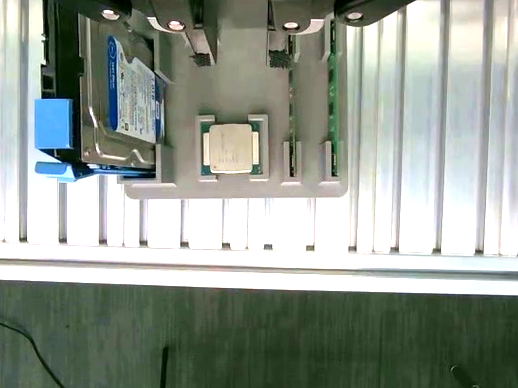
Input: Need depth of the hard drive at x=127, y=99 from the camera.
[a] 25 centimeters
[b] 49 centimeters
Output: [a] 25 centimeters
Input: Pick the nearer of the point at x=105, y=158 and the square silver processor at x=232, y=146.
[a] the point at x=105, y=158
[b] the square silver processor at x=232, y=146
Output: [a] the point at x=105, y=158
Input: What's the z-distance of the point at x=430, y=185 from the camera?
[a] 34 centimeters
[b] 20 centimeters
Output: [a] 34 centimeters
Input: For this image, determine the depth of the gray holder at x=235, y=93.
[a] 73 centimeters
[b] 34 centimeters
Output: [b] 34 centimeters
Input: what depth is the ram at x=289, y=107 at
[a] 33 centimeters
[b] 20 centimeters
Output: [a] 33 centimeters
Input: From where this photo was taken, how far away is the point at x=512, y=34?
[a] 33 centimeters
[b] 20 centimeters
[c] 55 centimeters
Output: [a] 33 centimeters
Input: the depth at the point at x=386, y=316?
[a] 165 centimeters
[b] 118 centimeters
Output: [b] 118 centimeters
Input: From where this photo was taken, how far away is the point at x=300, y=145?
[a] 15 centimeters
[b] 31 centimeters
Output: [b] 31 centimeters
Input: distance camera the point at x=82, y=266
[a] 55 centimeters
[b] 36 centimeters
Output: [b] 36 centimeters
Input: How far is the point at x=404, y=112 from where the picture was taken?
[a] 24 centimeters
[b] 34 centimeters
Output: [b] 34 centimeters
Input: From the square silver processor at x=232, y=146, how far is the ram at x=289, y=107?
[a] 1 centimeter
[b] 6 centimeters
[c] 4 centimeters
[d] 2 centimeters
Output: [b] 6 centimeters
